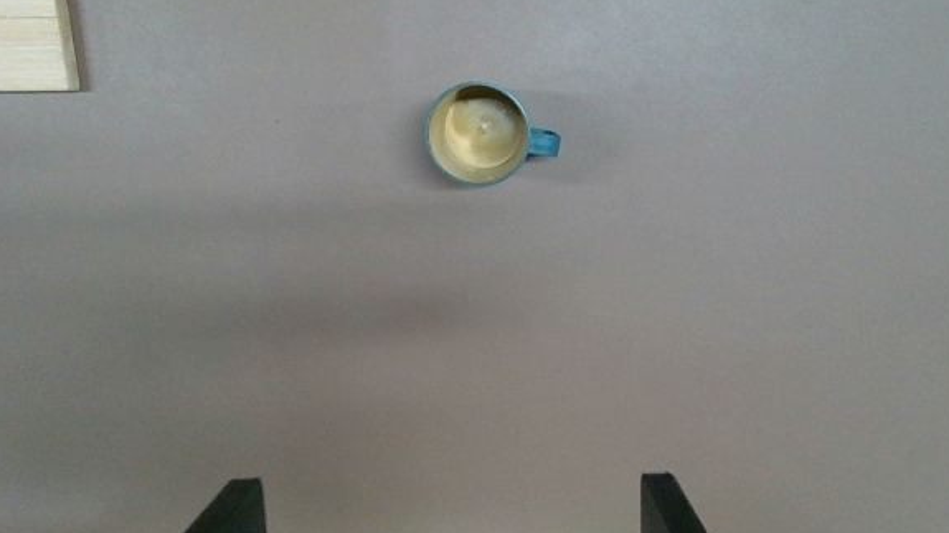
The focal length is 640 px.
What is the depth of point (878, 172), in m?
0.59
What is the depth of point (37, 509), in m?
0.70
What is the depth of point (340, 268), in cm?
63.0
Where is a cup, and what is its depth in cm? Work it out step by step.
Position in the image: (482, 137)
Opposite edges: (438, 97), (517, 168)
Span in the image = √((517 - 438)² + (168 - 97)²) = 106 px
Actual span ≈ 9.2 cm
Depth = focal length × actual span / span in the image = 640 × 9.2 / 106 = 55.5 cm
